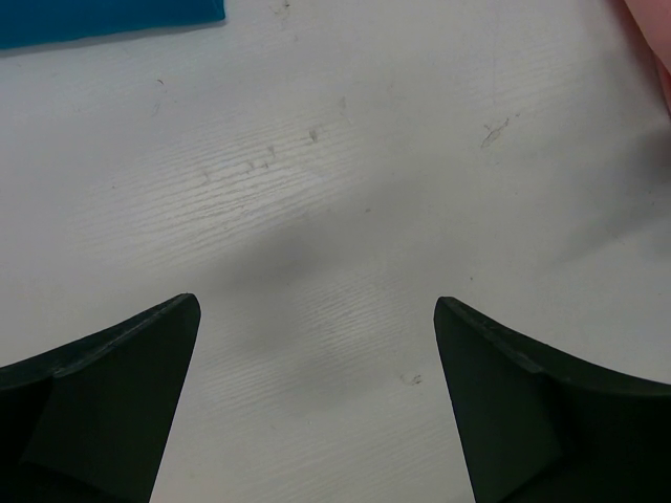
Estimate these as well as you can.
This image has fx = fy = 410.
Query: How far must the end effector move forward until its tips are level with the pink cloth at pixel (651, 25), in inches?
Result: 9.0 inches
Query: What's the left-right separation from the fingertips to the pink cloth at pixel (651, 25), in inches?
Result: right 9.1 inches
